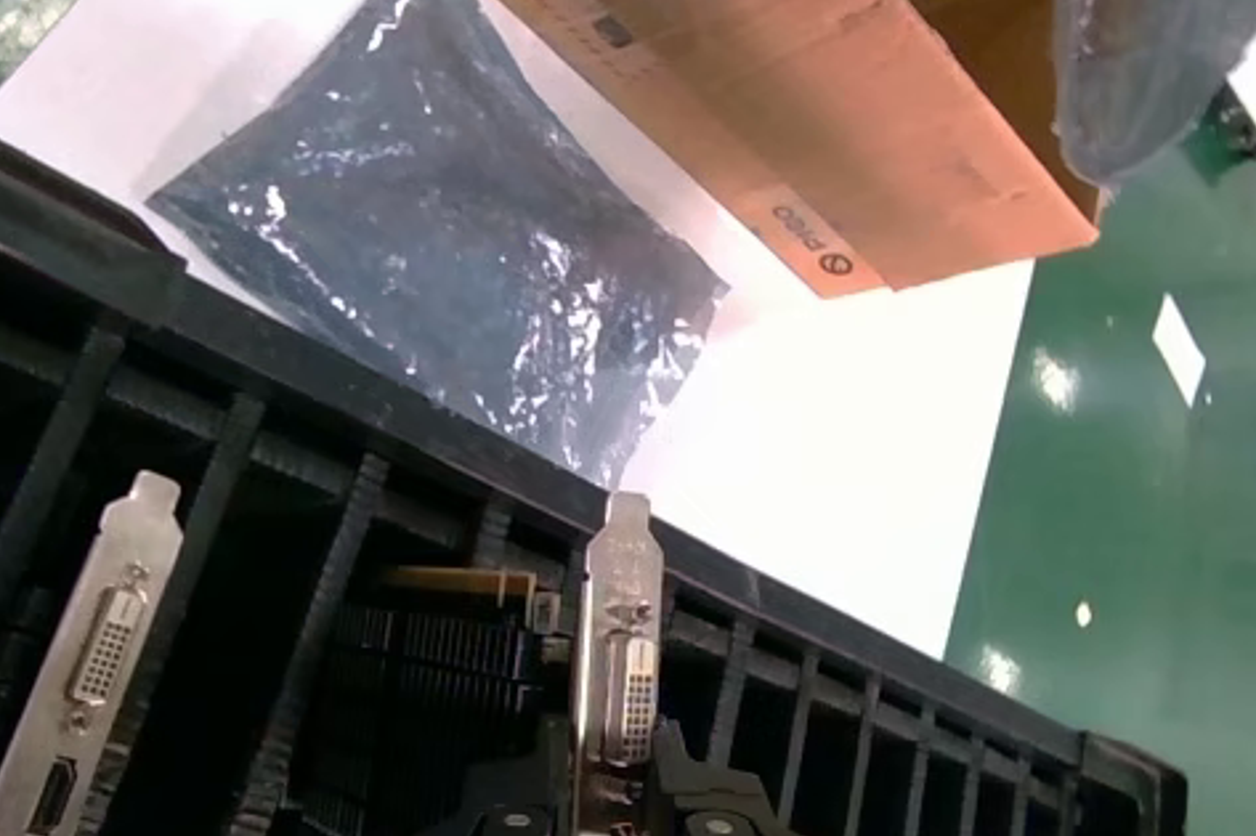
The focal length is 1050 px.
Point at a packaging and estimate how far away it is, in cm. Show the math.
Position in the image: (407, 210)
Edges: (301, 79), (643, 431)
Size in the image = sqrt((643 - 301)^2 + (431 - 79)^2) = 491 px
Actual size ≈ 22.8 cm
Distance from the camera = focal length * actual size / size in the image = 1050 * 22.8 / 491 = 48.8 cm
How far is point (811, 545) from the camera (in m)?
0.60
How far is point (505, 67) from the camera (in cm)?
49.9
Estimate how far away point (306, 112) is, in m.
0.43
